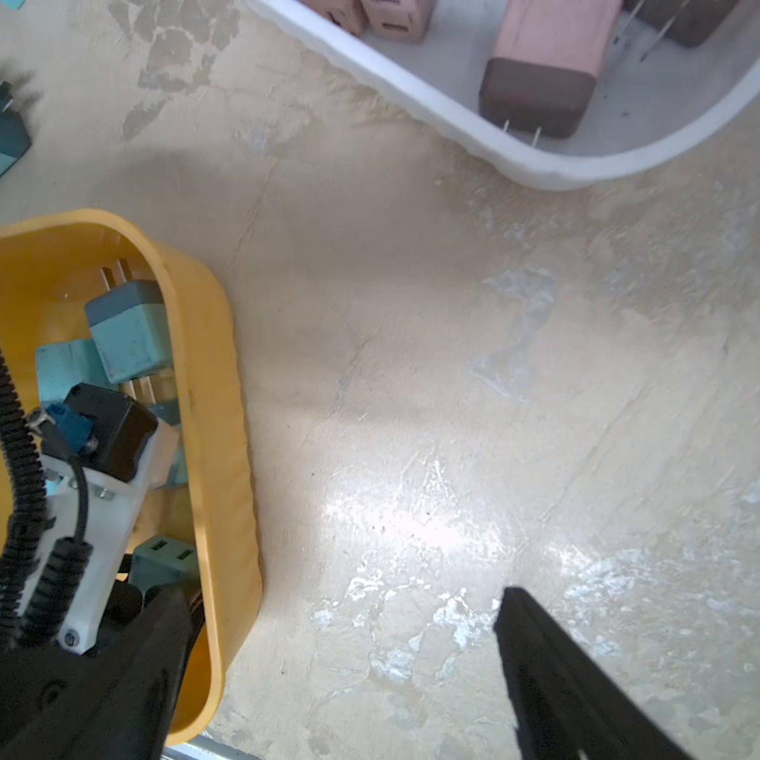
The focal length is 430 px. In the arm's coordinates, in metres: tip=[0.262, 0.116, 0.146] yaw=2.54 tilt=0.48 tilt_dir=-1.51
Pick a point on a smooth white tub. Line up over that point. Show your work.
Smooth white tub: at (564, 174)
Going straight down, the gripper lands at: (424, 460)
Error right in the picture ≈ 0.050 m
Error up in the picture ≈ 0.106 m
Picture right, in the arm's axes = (cos(yaw), sin(yaw)) = (cos(2.54), sin(2.54)) = (-0.824, 0.566)
Picture up, in the arm's axes = (-sin(yaw), cos(yaw)) = (-0.566, -0.824)
Move = error right × picture right + error up × picture up = 0.050 × (-0.824, 0.566) + 0.106 × (-0.566, -0.824) = (-0.101, -0.059) m
Goal = tip + move = (0.262, 0.116) + (-0.101, -0.059) = (0.161, 0.057) m
Length of the move = √((-0.101)² + (-0.059)²) = 0.117 m
Lined up before moving (within 0.02 m)? 0.117 ≥ 0.02, so no
